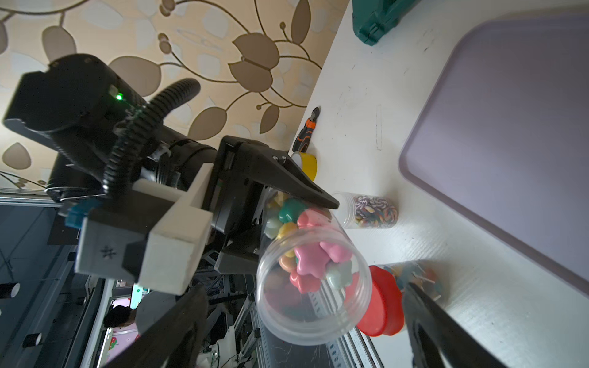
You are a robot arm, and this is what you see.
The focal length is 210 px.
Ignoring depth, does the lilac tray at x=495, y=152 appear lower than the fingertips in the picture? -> no
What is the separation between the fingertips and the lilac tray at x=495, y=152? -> 29.8 centimeters
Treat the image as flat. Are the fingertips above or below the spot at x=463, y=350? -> above
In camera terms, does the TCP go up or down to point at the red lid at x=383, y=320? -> down
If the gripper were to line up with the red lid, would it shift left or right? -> right
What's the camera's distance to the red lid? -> 22.3 centimeters
